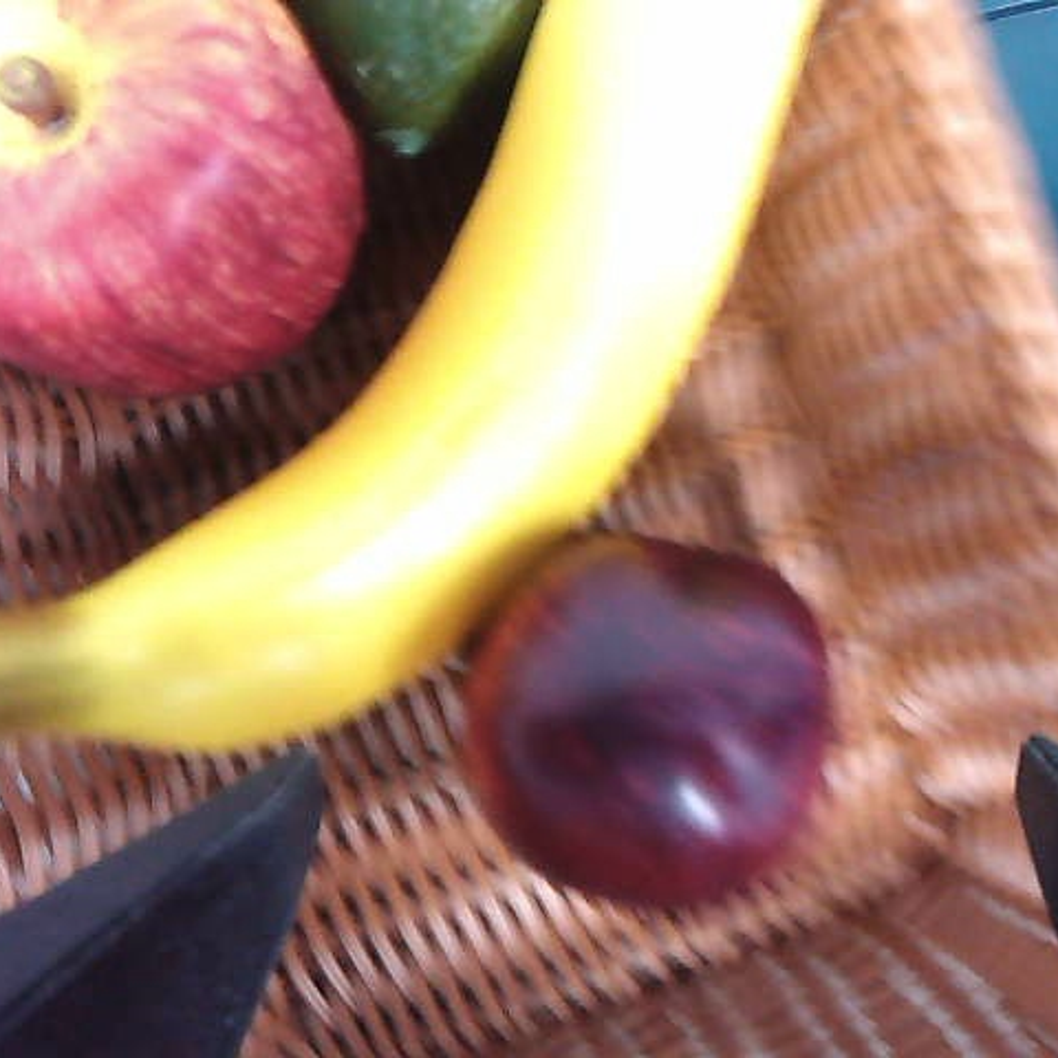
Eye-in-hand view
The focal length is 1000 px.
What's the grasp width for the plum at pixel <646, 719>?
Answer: About 5.5 cm across.
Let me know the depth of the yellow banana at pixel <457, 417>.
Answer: Looks like 15.5 cm.
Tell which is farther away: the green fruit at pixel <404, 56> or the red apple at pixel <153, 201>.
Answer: Probably the green fruit.
